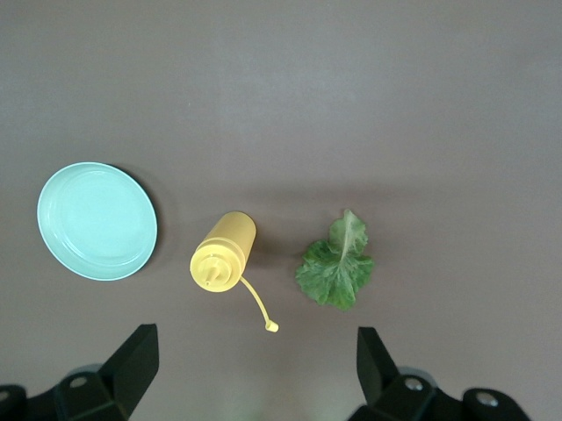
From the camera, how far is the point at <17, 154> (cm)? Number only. 55.2
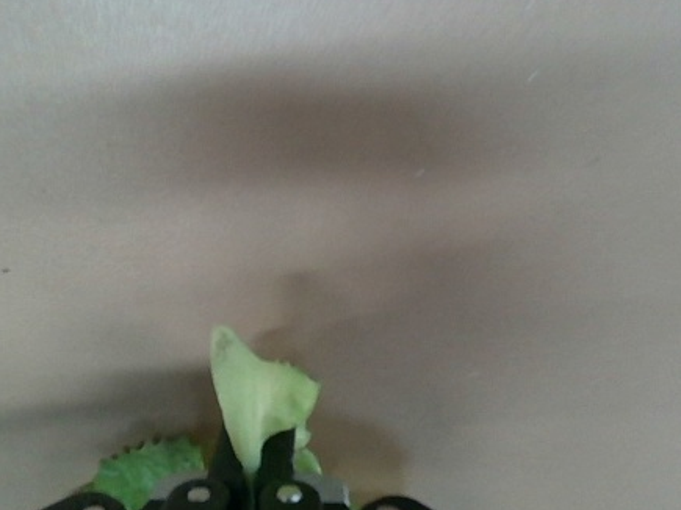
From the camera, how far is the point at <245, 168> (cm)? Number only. 15.6
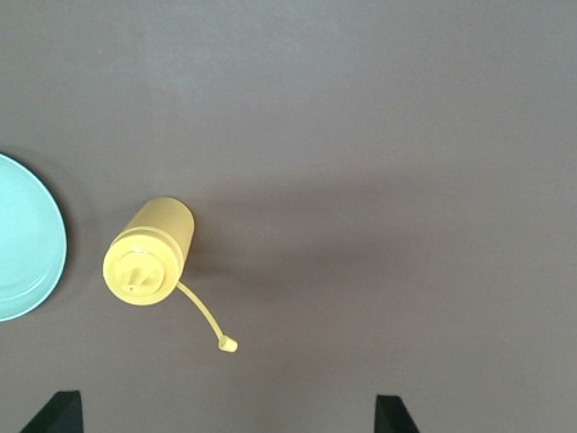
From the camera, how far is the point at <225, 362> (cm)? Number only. 60.6
